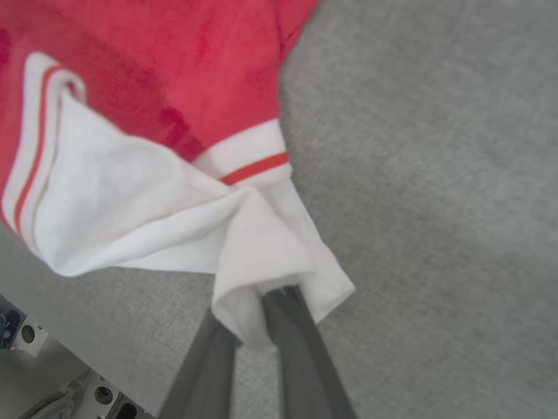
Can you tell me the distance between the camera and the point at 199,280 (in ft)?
0.404

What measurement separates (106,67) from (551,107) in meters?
0.162

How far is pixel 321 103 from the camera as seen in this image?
0.327 feet

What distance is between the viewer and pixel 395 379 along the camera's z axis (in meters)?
0.110

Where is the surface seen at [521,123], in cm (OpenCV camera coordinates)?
(7.6, -2.7, 9.6)

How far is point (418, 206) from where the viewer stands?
10.1 cm

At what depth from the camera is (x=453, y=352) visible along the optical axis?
0.345 feet

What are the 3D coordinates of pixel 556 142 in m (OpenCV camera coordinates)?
(0.087, -0.021, 0.096)

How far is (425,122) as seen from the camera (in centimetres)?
9.8

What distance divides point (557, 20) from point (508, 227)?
0.217 feet

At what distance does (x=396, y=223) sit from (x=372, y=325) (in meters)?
0.038

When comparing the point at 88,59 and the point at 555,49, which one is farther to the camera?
the point at 88,59

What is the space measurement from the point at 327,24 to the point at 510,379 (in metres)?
0.136

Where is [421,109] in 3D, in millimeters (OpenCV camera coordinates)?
(46, -32, 97)

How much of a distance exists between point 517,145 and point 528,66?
2.5cm

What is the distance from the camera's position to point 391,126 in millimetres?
99

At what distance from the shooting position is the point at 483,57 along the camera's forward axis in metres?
0.095

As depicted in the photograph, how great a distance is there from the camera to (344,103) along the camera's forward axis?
0.325 ft

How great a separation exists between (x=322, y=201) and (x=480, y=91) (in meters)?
0.060
